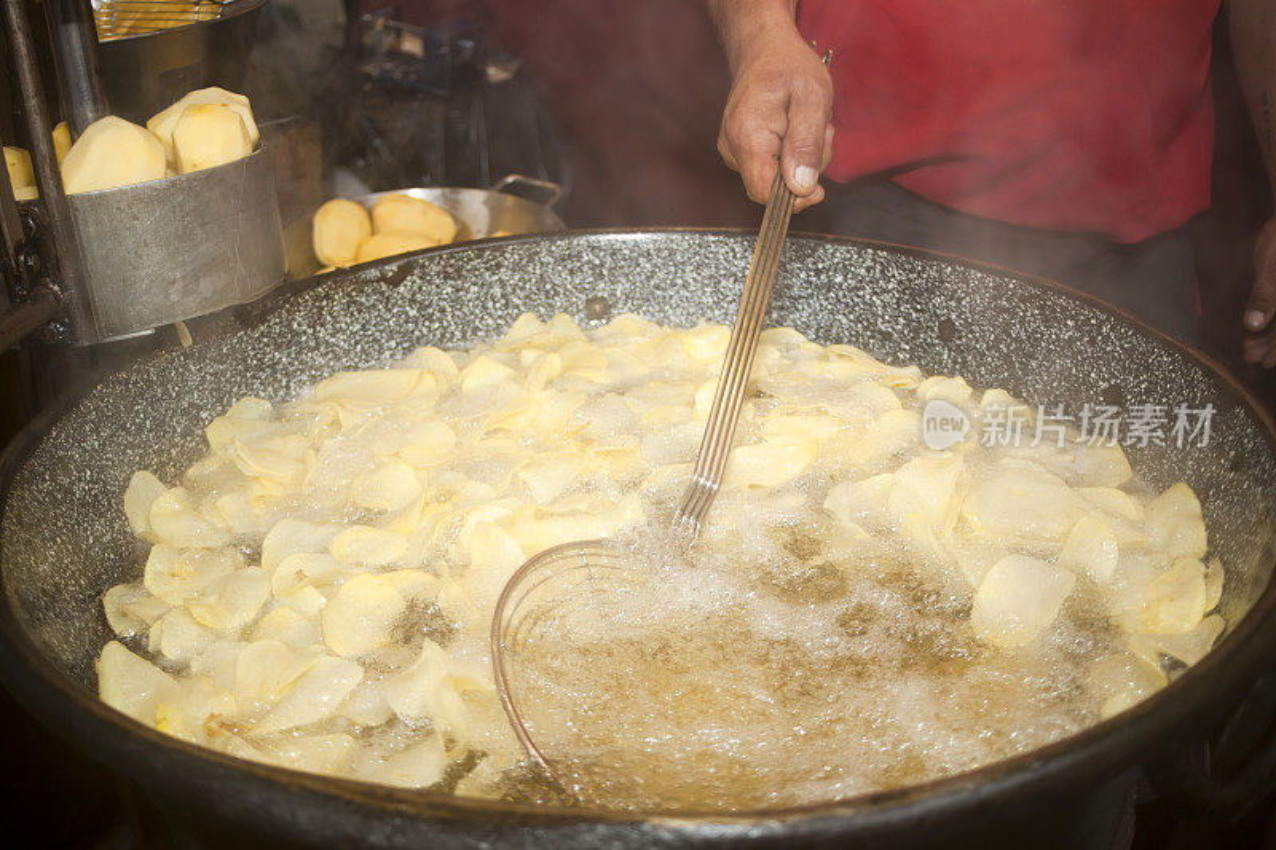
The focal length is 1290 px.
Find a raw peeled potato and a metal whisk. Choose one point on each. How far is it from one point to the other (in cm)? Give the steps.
Raw peeled potato: pixel (201, 99), depth ≈ 93.9 cm
Metal whisk: pixel (697, 498), depth ≈ 95.4 cm
Difference in the image plane ≈ 46.3 cm
Depth difference = 95.4 - 93.9 = 1.5 cm
Straight-line distance = √(difference in the image plane² + depth difference²) = √(46.3² + 1.5²) = 46.3 cm
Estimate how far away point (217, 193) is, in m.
0.901
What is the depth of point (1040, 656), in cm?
84.3
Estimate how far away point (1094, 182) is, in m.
1.295
